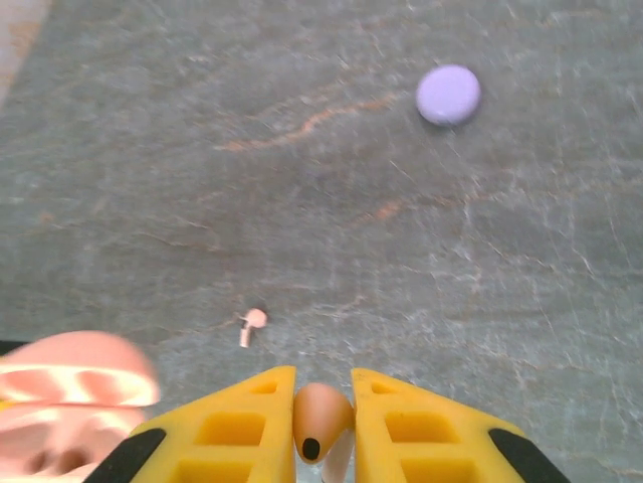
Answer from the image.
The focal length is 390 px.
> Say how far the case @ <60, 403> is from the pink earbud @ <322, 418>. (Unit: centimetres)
8.8 centimeters.
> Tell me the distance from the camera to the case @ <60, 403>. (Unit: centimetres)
11.9 centimeters.
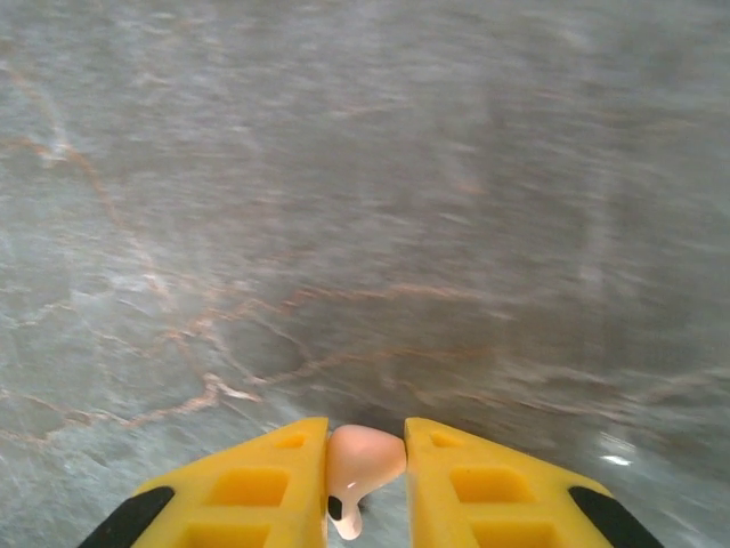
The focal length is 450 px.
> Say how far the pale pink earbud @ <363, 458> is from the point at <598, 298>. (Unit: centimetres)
5.2 centimeters.
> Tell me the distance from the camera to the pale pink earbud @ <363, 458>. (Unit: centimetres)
8.7 centimeters.
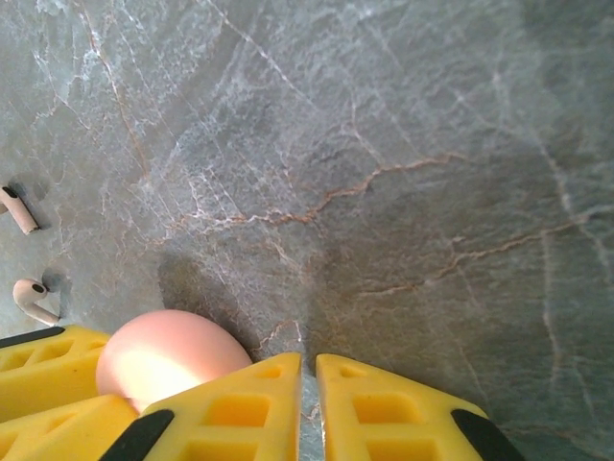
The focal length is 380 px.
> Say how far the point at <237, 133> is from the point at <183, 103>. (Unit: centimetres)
1.6 centimeters.
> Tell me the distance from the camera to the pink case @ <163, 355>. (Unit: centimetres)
9.5 centimeters.
